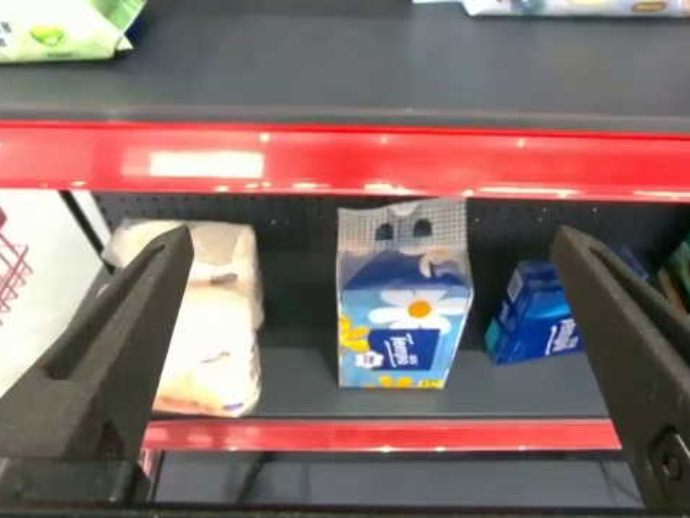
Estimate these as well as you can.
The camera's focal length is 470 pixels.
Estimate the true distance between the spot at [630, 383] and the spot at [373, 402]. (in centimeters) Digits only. 52.3
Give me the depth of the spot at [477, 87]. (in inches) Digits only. 11.9
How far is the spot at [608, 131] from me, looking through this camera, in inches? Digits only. 11.1
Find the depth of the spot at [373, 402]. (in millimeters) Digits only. 597
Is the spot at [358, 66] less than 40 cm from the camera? yes
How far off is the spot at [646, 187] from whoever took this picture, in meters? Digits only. 0.290
